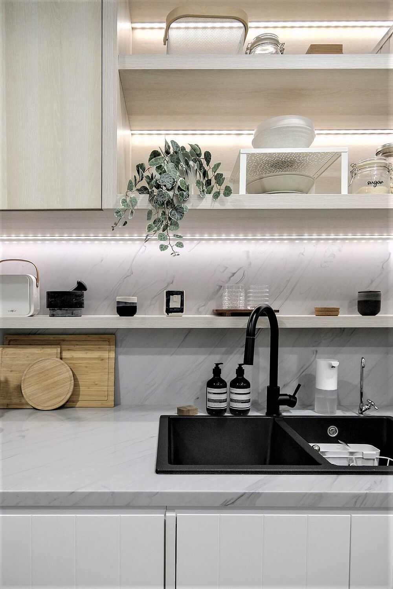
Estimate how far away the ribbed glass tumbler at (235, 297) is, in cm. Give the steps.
Opposite edges: (233, 284), (233, 309)
Physical span ≈ 9.9 cm
Span in pixels = 309 - 284 = 25 px
Focal length ≈ 390 px
Depth = focal length · physical span / span in pixels = 390 · 9.9 / 25 = 154.4 cm
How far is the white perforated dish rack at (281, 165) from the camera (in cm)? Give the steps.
Opposite edges: (231, 171), (348, 171)
Physical span ≈ 38.0 cm
Span in pixels = 348 - 231 = 117 px
Depth = focal length · physical span / span in pixels = 390 · 38.0 / 117 = 126.7 cm
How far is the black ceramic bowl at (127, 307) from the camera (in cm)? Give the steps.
Opposite edges: (115, 306), (137, 306)
Physical span ≈ 8.0 cm
Span in pixels = 137 - 115 = 22 px
Depth = focal length · physical span / span in pixels = 390 · 8.0 / 22 = 141.8 cm
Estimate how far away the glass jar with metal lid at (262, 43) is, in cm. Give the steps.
Opposite edges: (247, 45), (284, 45)
Physical span ≈ 12.6 cm
Span in pixels = 284 - 247 = 37 px
Depth = focal length · physical span / span in pixels = 390 · 12.6 / 37 = 132.8 cm
